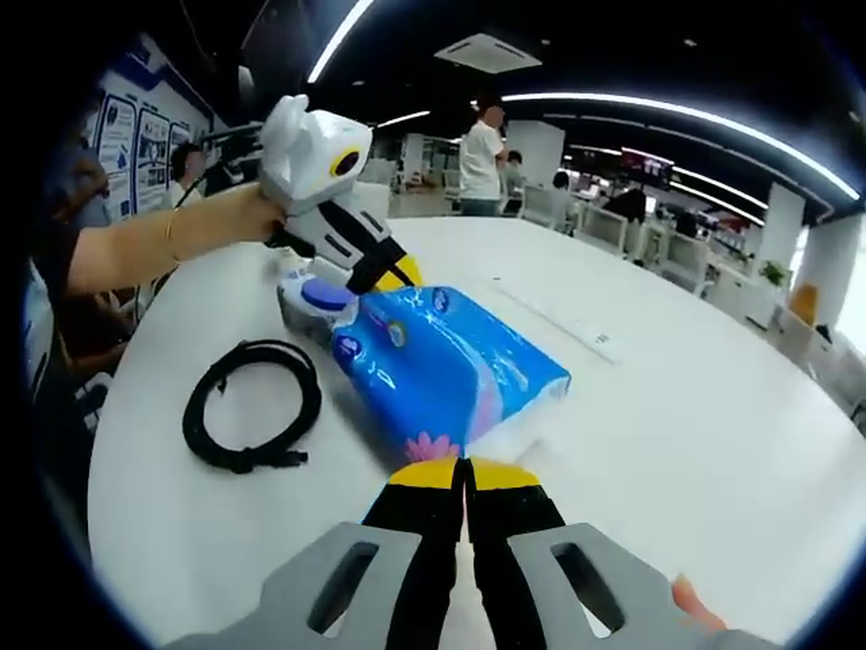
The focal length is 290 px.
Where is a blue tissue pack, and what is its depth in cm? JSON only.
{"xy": [437, 366], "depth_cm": 16.3}
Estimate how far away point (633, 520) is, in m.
0.135
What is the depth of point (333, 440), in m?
0.173
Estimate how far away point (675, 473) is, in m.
0.164
